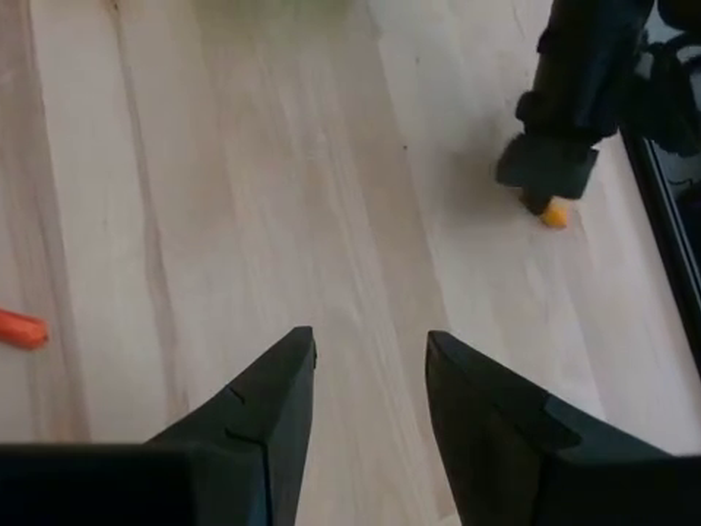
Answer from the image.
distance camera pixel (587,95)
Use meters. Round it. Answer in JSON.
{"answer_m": 0.32}
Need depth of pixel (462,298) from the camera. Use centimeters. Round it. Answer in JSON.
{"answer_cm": 35}
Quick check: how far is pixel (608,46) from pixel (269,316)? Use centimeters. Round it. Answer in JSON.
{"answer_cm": 27}
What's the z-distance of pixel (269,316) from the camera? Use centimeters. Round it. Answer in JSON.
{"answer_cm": 28}
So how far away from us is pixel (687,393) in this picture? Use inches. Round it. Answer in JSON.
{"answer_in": 18}
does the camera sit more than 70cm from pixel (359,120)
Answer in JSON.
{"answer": false}
